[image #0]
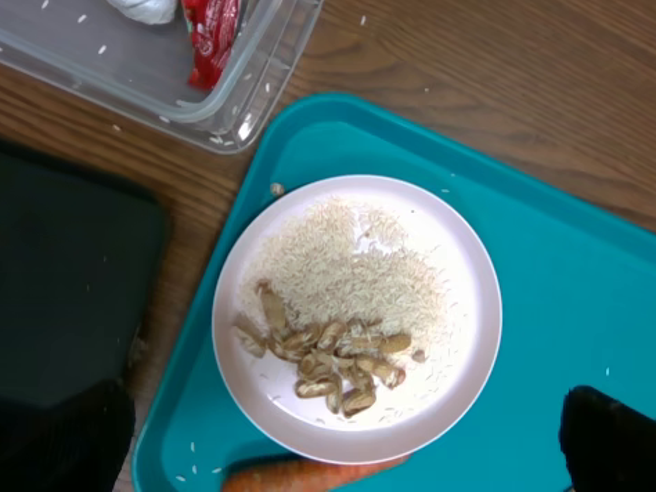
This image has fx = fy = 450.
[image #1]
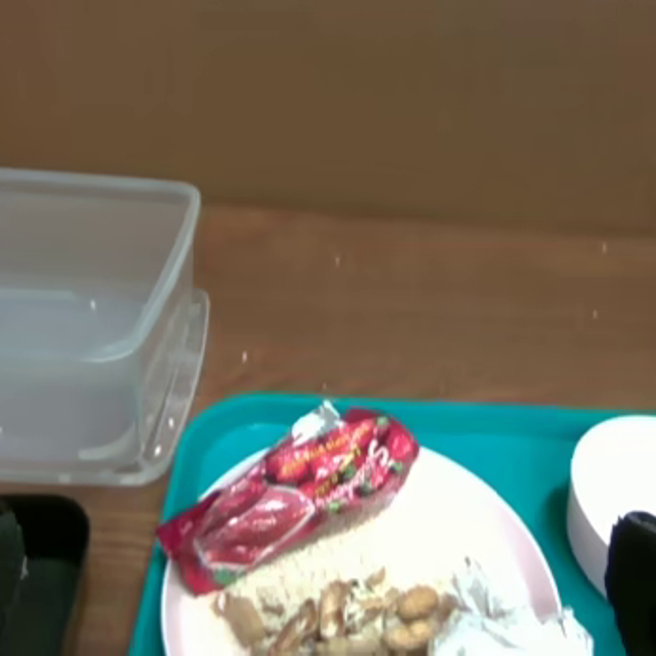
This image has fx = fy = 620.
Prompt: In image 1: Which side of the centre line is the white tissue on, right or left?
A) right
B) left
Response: A)

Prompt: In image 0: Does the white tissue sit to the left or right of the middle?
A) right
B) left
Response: B)

